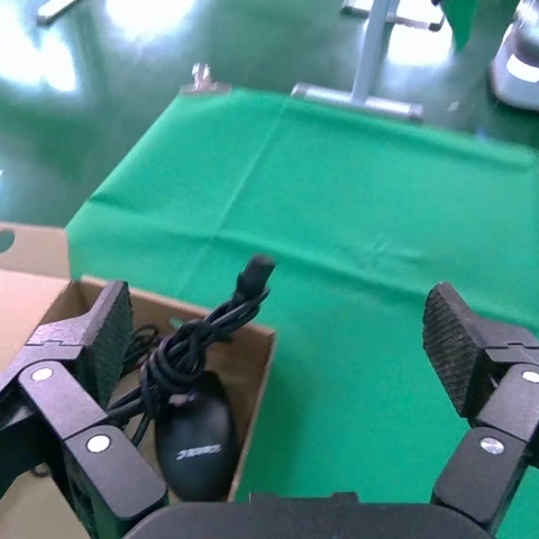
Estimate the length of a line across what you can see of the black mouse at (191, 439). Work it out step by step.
Physical size ≈ 5.8 cm
Opposite edges: (155, 446), (234, 431)
Apparent size = √((234 - 155)² + (446 - 431)²) = 80 px
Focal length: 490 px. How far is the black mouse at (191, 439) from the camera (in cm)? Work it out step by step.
Distance = focal length · physical size / apparent size = 490 · 5.8 / 80 = 35.5 cm
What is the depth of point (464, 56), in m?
2.361
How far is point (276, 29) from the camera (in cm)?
244.5
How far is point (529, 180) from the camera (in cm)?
62.1
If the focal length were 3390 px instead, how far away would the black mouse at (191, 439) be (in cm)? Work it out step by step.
Distance = focal length · physical size / apparent size = 3390 · 5.8 / 80 = 245.8 cm
